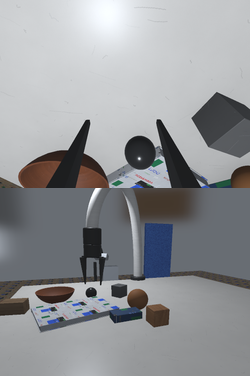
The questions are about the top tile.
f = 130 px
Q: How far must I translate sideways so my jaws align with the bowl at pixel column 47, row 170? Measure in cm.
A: left: 13.3 cm
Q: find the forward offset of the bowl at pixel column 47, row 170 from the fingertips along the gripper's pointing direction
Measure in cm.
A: 2.8 cm
